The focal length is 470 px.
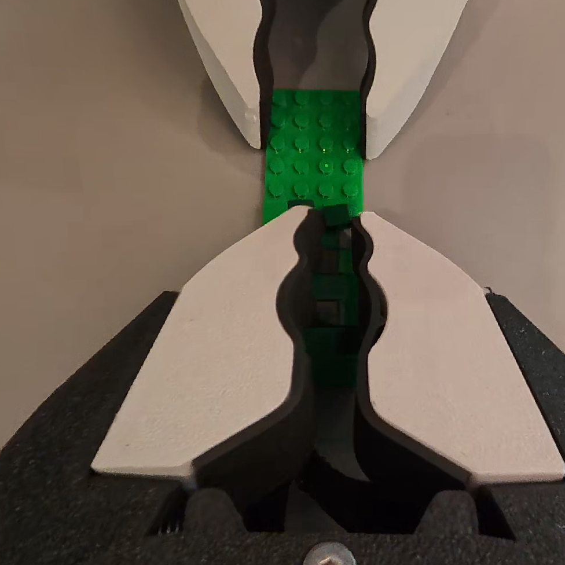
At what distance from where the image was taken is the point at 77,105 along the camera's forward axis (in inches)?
6.53

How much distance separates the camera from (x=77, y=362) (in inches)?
6.07

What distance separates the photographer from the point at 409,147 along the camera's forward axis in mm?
152

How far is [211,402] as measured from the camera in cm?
7.5

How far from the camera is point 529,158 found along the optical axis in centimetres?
14.8

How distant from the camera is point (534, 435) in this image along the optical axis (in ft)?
0.216

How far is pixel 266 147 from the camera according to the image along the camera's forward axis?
15.4 centimetres

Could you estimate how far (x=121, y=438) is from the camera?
2.82 inches

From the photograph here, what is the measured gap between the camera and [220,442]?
6.9 centimetres
